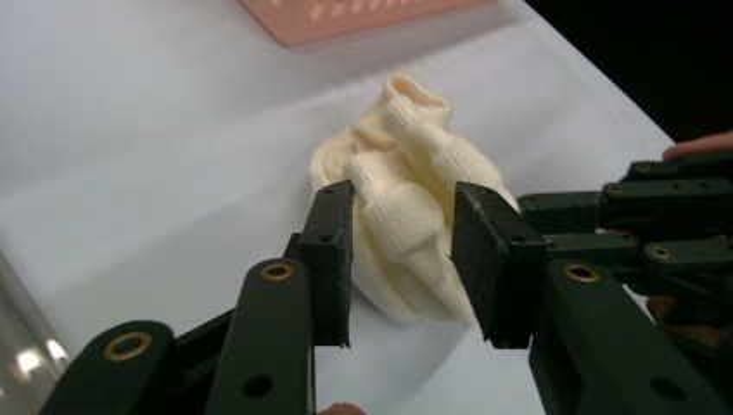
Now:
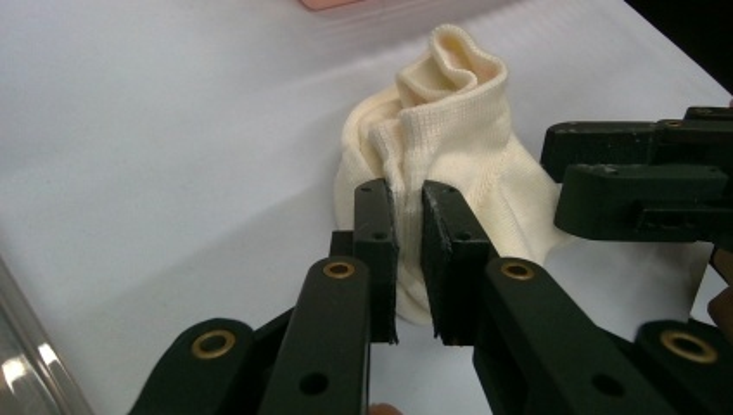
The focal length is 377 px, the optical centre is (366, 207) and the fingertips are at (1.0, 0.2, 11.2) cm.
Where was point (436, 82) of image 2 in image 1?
[393, 116]
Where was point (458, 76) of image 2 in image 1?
[412, 112]
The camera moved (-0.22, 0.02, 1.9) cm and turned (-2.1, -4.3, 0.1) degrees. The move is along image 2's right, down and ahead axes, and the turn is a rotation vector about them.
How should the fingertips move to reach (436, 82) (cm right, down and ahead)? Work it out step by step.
In image 1: (393, 116)
Lens distortion: small, but there's too little parallax to triangulate reliably
Depth ≈ 11.5 cm
Right of the camera = (x − centre x) × depth ÷ focal length = (436 − 366) × 11.5 ÷ 377 = 2.1 cm
Down from the camera = (y − centre y) × depth ÷ focal length = (82 − 207) × 11.5 ÷ 377 = -3.8 cm
Offset = (right, down, depth) − fingertips = (2.1, -3.8, 11.5) − (1.0, 0.2, 11.2) = (1.1, -4.0, 0.3) cm
Between the fingers? no
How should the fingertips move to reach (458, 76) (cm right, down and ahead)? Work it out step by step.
In image 1: (412, 112)
Lens distortion: small
With the camera's turn undone = (412, 112) rotated by (2.1, 4.3, -0.1) degrees = (441, 96)
Disparity in y = 96 − 76 = 20 px
Pixels from centre = 96 − 207 = -111 px
Depth = (focal length × move down − pixels from centre × move ahead) ÷ disparity = (377 × 0.02 − (-111) × 1.9) ÷ 20 = (7.54 − (-210.9)) ÷ 20 = 218.44 ÷ 20 = 10.9 cm
Right of the camera = (x − centre x) × depth ÷ focal length = (458 − 366) × 10.9 ÷ 377 = 2.7 cm
Down from the camera = (y − centre y) × depth ÷ focal length = (76 − 207) × 10.9 ÷ 377 = -3.8 cm
Offset = (right, down, depth) − fingertips = (2.7, -3.8, 10.9) − (1.0, 0.2, 11.2) = (1.7, -4.0, -0.3) cm
Between the fingers? no
